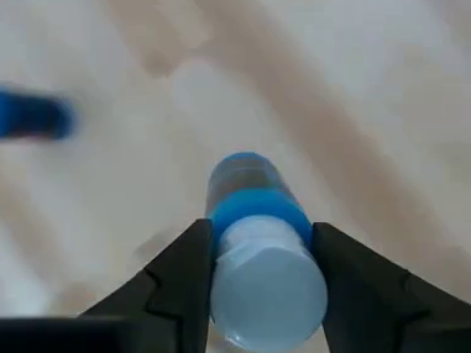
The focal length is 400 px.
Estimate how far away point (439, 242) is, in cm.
23.4
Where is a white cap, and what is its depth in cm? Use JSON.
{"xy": [270, 285], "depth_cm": 8.6}
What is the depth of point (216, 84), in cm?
26.3
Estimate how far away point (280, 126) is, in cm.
25.4
